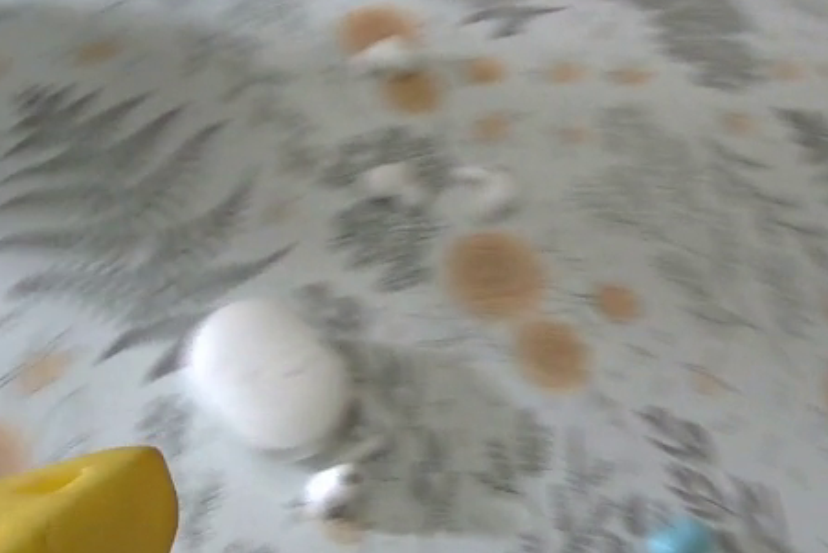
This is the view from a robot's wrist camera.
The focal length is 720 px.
Sweeping the blue earbud near (676, 546) closer to the white earbud near (327, 491): fingers go on which side of the blue earbud near (676, 546), right or left, in the camera view?
right
If this photo were flipped left-to-right, would the white earbud near (327, 491) appear to the left or right of the blue earbud near (676, 546)?
right
